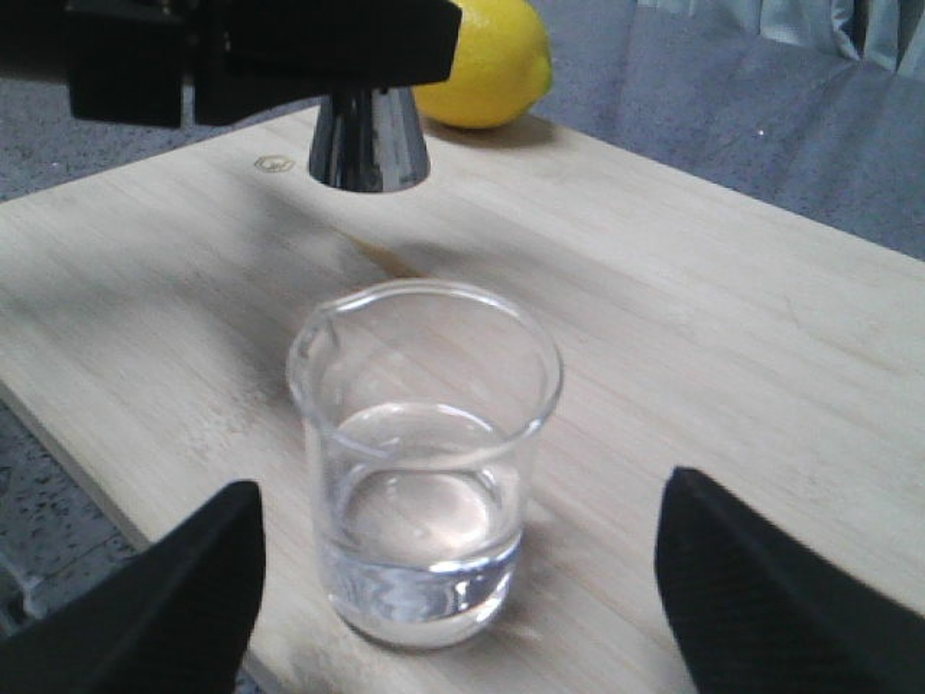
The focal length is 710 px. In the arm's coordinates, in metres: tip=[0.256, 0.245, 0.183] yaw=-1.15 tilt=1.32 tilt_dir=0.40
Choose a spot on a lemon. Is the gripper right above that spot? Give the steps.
Lemon: at (502, 65)
Where the gripper would land: (457, 678)
Offset right in the picture ≈ 0.019 m
Offset up in the picture ≈ 0.248 m
Picture right, in the arm's axes = (cos(yaw), sin(yaw)) = (cos(-1.15), sin(-1.15)) = (0.408, -0.913)
Picture up, in the arm's axes = (-sin(yaw), cos(yaw)) = (0.913, 0.408)
Move = offset right * picture right + offset up * picture up = 0.019 * (0.408, -0.913) + 0.248 * (0.913, 0.408) = (0.234, 0.084) m
New position = tip + move = (0.256, 0.245) + (0.234, 0.084) = (0.490, 0.329) m
Length of the move = sqrt(0.234^2 + 0.084^2) = 0.249 m
Lined up (within 0.02 m)? 0.249 >= 0.02, so no
